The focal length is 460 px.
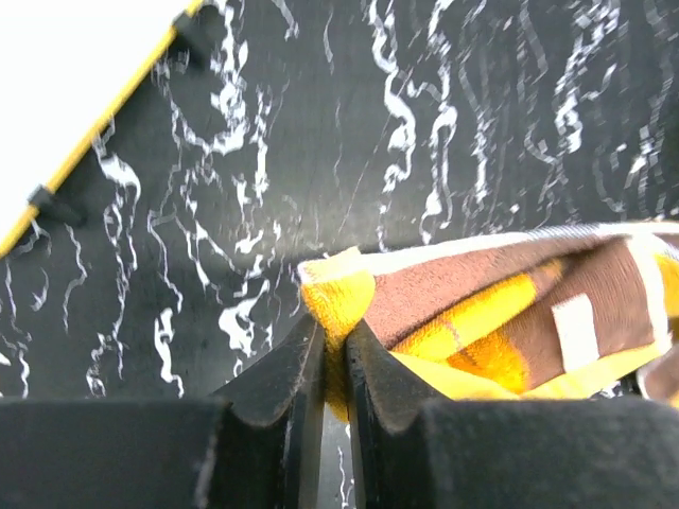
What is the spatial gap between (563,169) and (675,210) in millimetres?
141

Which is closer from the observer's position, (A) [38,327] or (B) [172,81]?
(A) [38,327]

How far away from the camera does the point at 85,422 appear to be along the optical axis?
0.108 feet

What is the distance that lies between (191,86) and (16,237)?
0.508 ft

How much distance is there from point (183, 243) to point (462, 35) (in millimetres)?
291

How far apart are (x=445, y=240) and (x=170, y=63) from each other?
25.4 cm

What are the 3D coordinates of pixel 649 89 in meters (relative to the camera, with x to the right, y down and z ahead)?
(0.307, -0.163, 0.449)

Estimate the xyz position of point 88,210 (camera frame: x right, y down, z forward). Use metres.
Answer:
(-0.175, -0.031, 0.318)

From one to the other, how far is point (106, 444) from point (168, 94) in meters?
0.34

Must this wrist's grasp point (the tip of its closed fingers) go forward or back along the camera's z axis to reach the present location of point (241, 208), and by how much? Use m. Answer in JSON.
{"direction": "forward", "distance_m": 0.197}

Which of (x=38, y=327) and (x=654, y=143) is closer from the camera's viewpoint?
(x=38, y=327)

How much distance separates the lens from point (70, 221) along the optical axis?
1.007 ft

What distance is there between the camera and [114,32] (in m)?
0.29

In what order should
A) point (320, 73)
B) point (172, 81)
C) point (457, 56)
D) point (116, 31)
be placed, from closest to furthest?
point (116, 31), point (172, 81), point (320, 73), point (457, 56)

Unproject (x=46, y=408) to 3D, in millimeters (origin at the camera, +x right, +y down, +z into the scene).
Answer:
(-22, 12, 34)

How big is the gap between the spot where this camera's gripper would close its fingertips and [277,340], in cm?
21.4

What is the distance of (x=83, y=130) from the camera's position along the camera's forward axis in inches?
11.43

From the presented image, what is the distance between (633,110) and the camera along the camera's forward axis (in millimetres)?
444

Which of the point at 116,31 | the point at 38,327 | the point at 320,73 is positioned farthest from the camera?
the point at 320,73

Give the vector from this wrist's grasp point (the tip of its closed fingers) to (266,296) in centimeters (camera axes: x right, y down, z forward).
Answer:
(-5.4, 1.2, 20.2)

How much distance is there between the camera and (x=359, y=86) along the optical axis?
37.0cm

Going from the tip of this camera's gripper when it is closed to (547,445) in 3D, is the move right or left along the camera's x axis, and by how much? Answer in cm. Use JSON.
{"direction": "right", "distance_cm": 1.6}

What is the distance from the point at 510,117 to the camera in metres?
0.41

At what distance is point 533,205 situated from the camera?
413 mm

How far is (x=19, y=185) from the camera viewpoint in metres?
0.28

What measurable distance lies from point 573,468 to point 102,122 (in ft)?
1.08

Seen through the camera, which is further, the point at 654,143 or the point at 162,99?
the point at 654,143
